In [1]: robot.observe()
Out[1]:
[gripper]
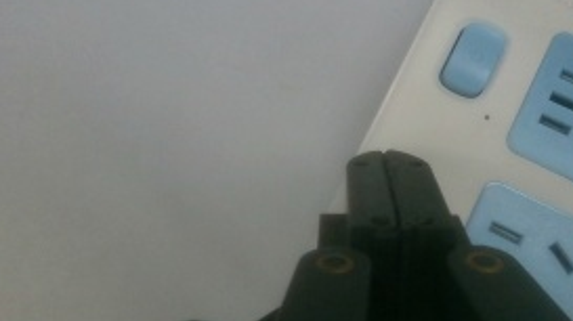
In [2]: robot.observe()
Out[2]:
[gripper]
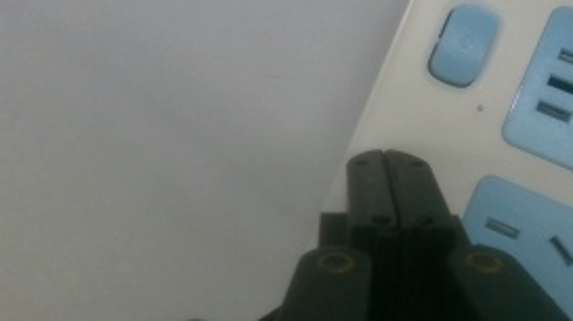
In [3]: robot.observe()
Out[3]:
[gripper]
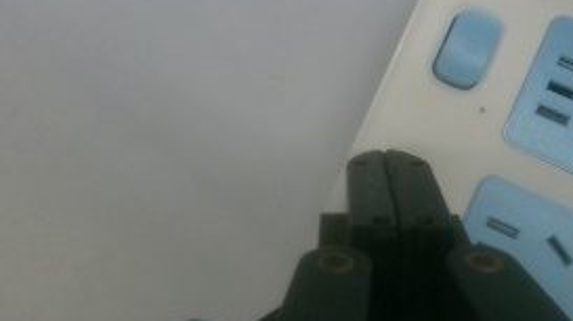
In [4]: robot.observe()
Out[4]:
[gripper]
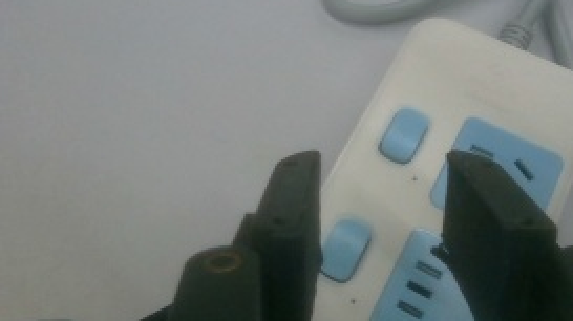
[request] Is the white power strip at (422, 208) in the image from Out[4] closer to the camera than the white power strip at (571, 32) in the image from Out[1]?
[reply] no
